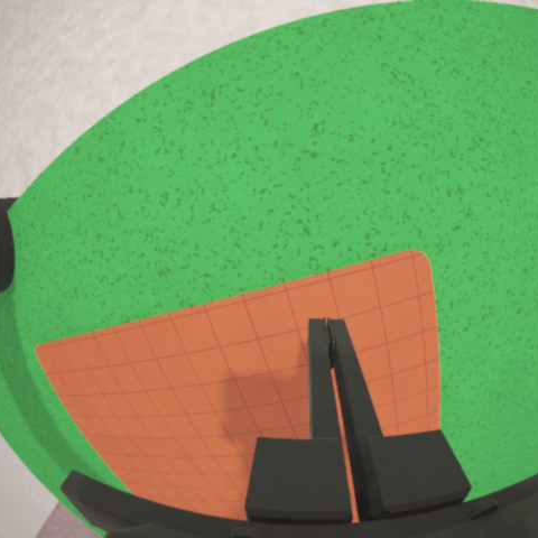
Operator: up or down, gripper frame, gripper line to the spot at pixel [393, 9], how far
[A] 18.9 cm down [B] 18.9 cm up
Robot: [B] 18.9 cm up
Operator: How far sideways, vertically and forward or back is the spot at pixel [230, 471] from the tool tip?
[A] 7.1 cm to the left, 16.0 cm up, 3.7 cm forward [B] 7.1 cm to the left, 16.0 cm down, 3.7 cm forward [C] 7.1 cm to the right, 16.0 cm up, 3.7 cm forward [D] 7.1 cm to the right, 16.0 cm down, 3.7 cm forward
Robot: [B] 7.1 cm to the left, 16.0 cm down, 3.7 cm forward
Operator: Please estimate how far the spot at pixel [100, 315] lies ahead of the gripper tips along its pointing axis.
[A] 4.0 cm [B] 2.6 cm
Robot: [A] 4.0 cm
